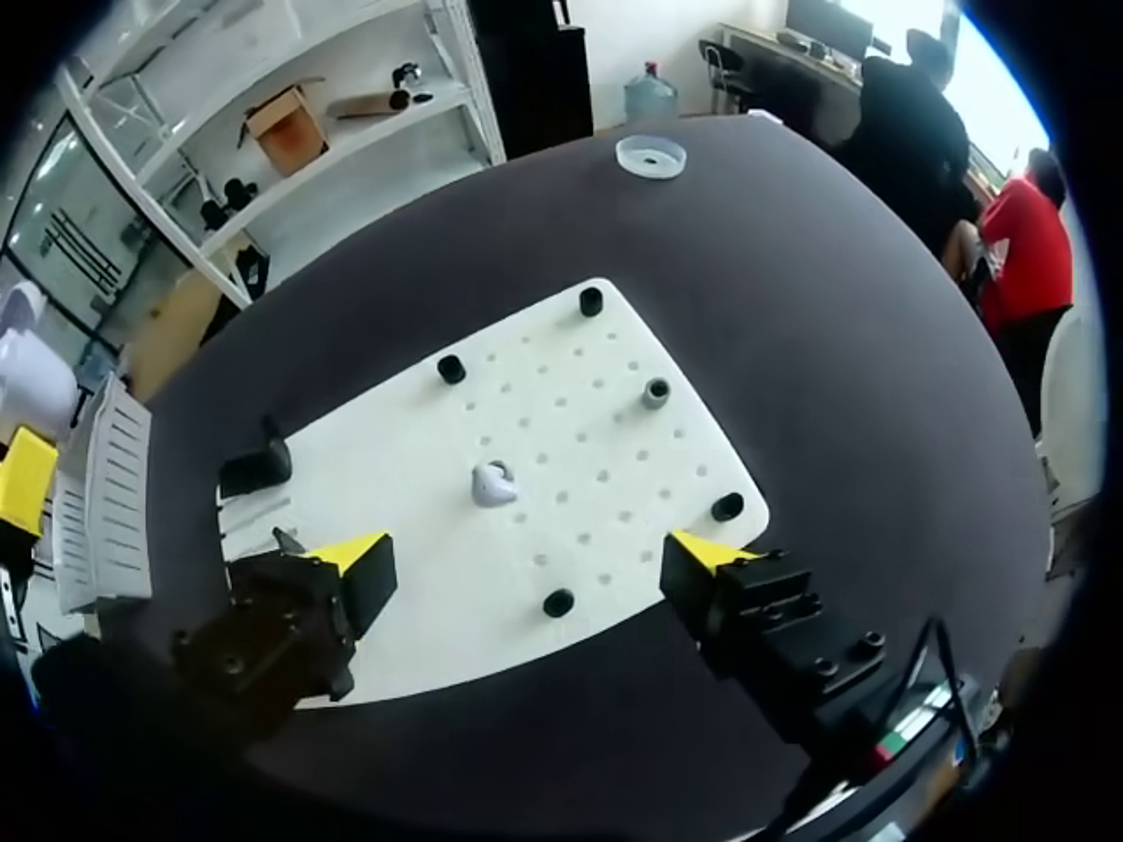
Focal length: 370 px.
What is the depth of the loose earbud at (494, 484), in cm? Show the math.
Actual size ≈ 1.6 cm
Endpoints: (494, 462), (494, 506)
Size in the image = 506 − 462 = 44 px
Depth = focal length × actual size / size in the image = 370 × 1.6 / 44 = 13.5 cm
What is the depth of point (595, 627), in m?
0.134
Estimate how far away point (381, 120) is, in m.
0.831
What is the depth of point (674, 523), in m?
0.146
